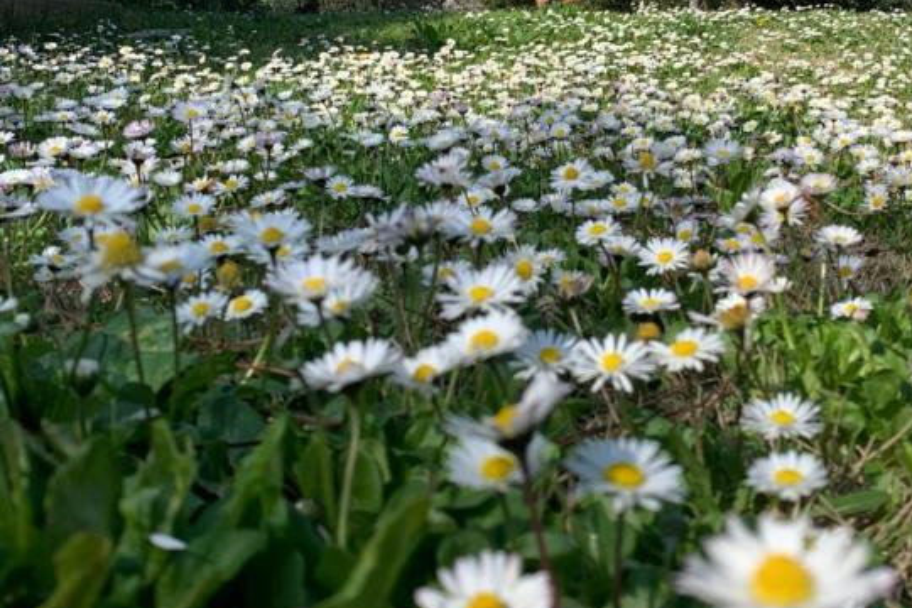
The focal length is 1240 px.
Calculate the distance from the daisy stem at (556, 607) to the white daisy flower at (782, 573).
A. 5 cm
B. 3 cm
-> B. 3 cm
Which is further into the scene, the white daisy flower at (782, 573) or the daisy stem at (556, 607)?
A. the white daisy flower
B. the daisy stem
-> B. the daisy stem
